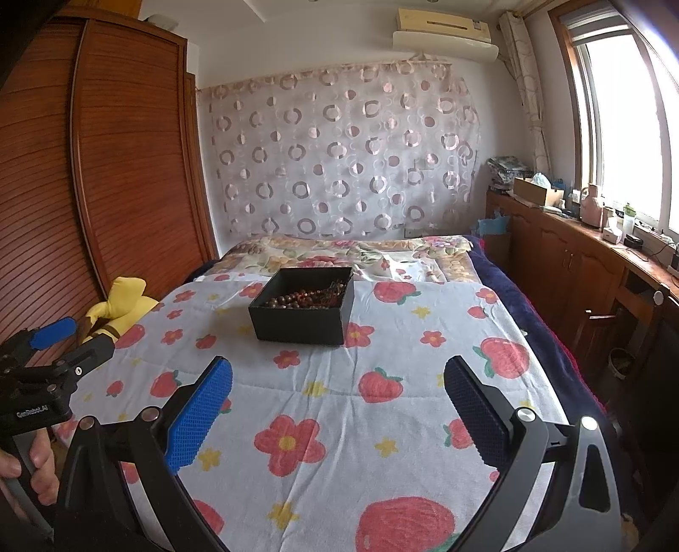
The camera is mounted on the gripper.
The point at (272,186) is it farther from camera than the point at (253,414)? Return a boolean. true
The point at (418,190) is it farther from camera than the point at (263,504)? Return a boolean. true
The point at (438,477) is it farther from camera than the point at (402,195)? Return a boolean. false
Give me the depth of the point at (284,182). 6.8 feet
